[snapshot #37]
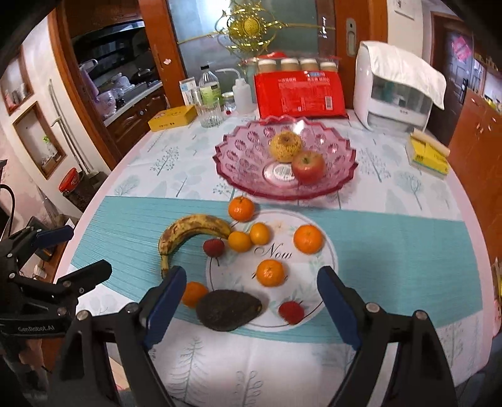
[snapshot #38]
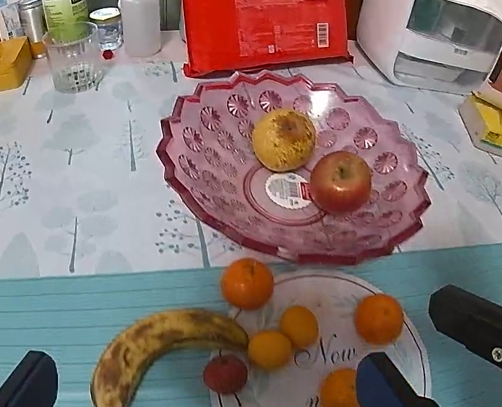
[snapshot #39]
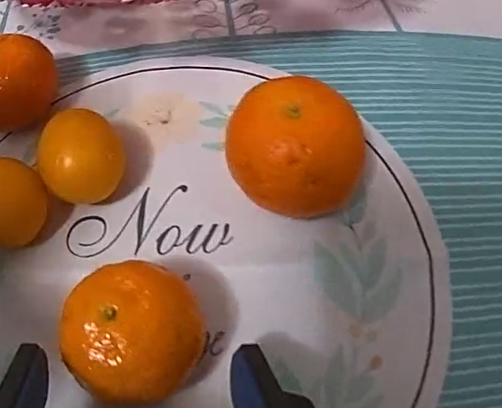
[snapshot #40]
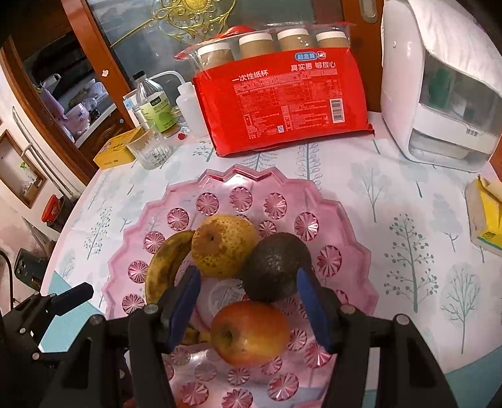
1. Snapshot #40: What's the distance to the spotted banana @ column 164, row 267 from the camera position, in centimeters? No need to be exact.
About 20 centimetres
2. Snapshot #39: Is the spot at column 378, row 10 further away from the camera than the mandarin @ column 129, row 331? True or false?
True
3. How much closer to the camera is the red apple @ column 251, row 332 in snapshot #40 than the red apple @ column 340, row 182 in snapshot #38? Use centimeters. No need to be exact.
25 centimetres
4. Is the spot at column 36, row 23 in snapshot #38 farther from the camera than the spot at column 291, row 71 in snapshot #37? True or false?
True
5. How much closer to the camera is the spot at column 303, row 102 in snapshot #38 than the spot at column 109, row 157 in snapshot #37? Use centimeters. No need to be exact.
59 centimetres
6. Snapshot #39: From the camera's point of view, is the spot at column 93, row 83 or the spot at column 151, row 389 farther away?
The spot at column 93, row 83
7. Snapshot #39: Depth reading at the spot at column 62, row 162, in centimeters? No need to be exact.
About 14 centimetres
